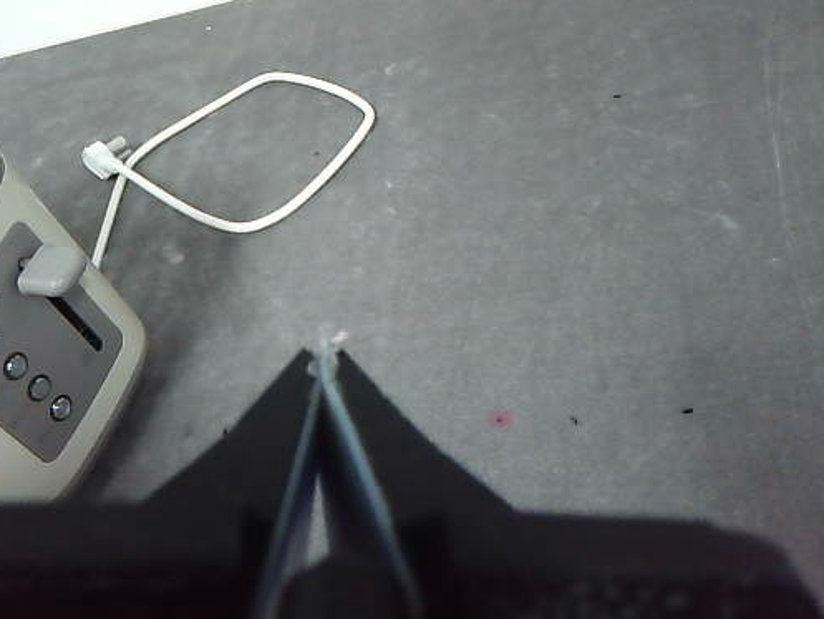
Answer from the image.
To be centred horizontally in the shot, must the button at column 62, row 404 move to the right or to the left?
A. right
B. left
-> A
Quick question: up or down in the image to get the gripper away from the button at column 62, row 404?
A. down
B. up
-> B
